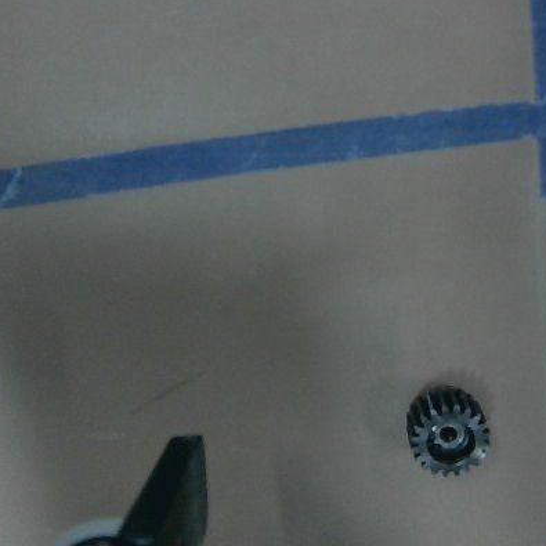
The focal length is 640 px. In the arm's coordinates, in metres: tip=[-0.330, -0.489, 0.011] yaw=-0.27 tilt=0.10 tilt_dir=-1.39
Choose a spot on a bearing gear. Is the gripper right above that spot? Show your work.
Bearing gear: pixel (448, 434)
Going straight down, the gripper lands at: (387, 405)
Gap right in the picture: about 0.016 m
Gap up in the picture: about -0.007 m
Picture right, in the arm's axes = (cos(yaw), sin(yaw)) = (cos(-0.27), sin(-0.27)) = (0.964, -0.267)
Picture up, in the arm's axes = (-sin(yaw), cos(yaw)) = (0.267, 0.964)
Move = gap right * picture right + gap up * picture up = 0.016 * (0.964, -0.267) + (-0.007) * (0.267, 0.964) = (0.014, -0.011) m
Target = tip + move = (-0.330, -0.489) + (0.014, -0.011) = (-0.316, -0.500) m
Distance to move = sqrt(0.014^2 + (-0.011)^2) = 0.018 m
Lined up (within 0.02 m)? 0.018 < 0.02, so yes
